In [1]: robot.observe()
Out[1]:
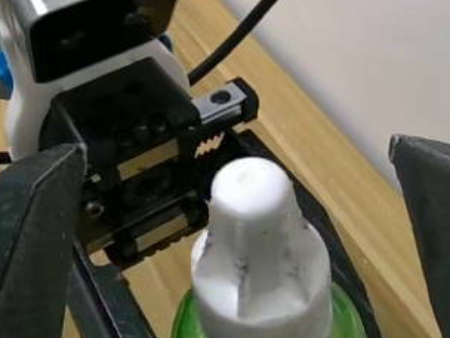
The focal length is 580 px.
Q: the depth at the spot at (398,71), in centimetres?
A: Seen from the camera, the spot at (398,71) lies at a depth of 41.5cm.
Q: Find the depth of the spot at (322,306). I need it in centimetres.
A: Looking through the camera, the spot at (322,306) is about 11.5cm away.
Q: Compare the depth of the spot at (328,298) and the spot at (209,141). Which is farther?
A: Measured from the camera, the farther of the spot at (328,298) and the spot at (209,141) is the spot at (209,141).
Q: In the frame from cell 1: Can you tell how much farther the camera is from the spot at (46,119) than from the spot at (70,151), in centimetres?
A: The extra depth of the spot at (46,119) over the spot at (70,151) is 8.7cm.
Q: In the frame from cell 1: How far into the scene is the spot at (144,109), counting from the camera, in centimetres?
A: Along the camera's viewing axis, the spot at (144,109) is 17.2cm out.
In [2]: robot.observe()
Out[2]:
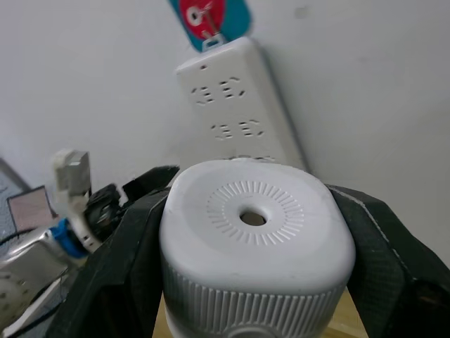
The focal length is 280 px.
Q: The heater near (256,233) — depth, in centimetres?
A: The heater near (256,233) is at a depth of 7.6cm.
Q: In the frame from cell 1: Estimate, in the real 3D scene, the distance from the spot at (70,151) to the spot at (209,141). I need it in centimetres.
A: The straight-line distance between the spot at (70,151) and the spot at (209,141) is 9.6cm.
